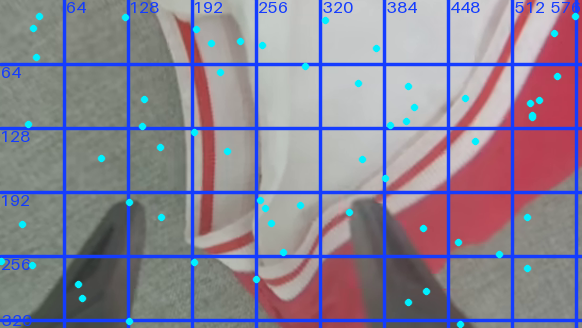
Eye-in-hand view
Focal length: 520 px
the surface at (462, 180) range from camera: 16 centimeters
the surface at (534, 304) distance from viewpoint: 18 centimeters
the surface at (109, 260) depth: 9 centimeters
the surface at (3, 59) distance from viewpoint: 14 centimeters
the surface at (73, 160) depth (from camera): 15 centimeters
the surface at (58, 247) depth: 15 centimeters
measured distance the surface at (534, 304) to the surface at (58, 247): 16 centimeters
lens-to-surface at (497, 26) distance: 15 centimeters
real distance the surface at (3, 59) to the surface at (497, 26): 14 centimeters
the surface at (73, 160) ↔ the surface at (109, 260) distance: 7 centimeters
